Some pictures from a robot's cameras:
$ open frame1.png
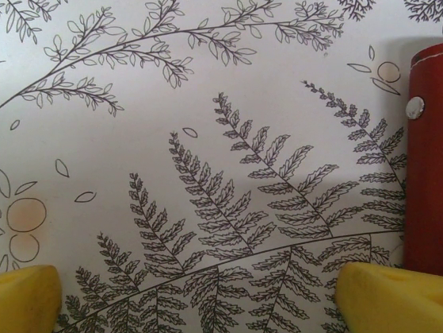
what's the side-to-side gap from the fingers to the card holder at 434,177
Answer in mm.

right 60 mm

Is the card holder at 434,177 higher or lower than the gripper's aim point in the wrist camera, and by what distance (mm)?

up 31 mm

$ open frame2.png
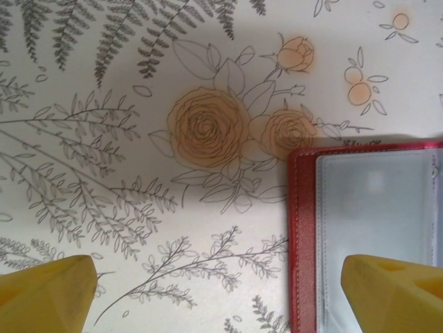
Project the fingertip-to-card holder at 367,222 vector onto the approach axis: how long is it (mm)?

49 mm

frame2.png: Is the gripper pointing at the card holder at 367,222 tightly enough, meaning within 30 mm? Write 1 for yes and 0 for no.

0

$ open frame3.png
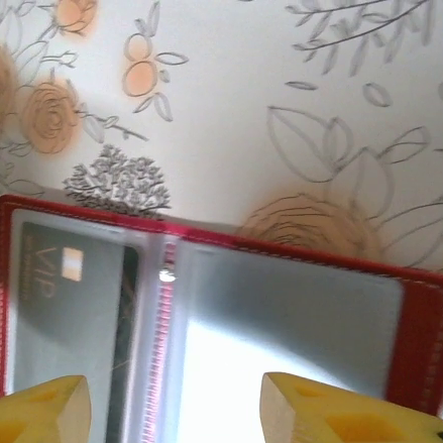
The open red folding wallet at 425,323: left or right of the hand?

right

